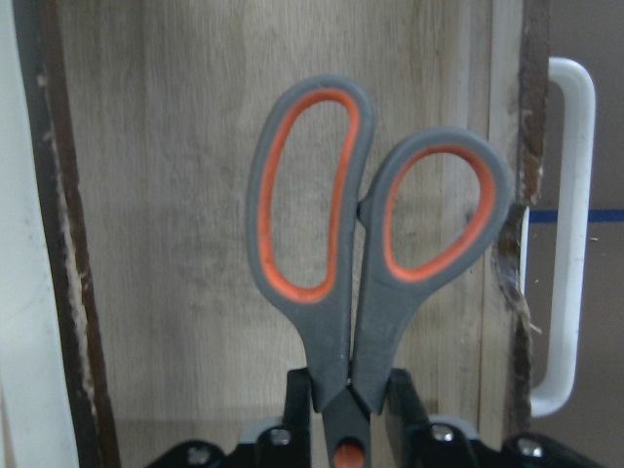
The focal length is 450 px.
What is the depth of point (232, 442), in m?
0.262
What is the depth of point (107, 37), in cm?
22.8
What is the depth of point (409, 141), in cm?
13.9
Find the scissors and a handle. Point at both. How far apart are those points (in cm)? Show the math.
Scissors: at (349, 382), depth ~ 15.0 cm
Handle: at (566, 73), depth ~ 19.9 cm
Difference in the image plane ~ 15.6 cm
Depth difference = 19.9 - 15.0 = 4.9 cm
Straight-line distance = sqrt(difference in the image plane**2 + depth difference**2) = sqrt(15.6**2 + 4.9**2) = 16.4 cm
